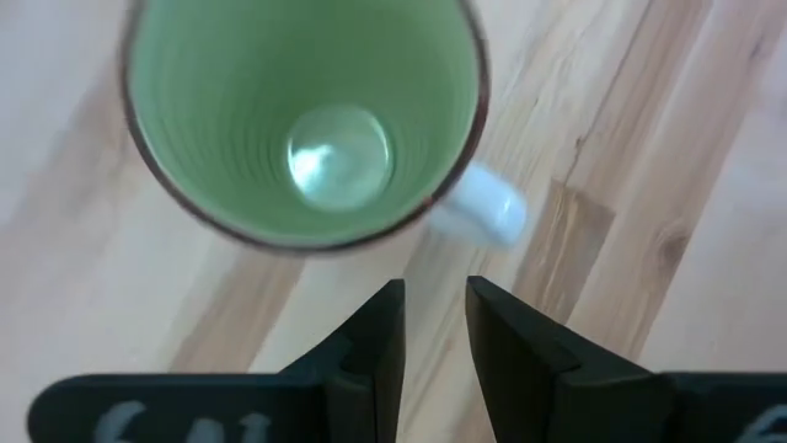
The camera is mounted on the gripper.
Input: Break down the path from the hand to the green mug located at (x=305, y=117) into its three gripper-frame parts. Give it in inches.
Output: Looks like 2.0 in to the left, 1.6 in up and 3.5 in forward.
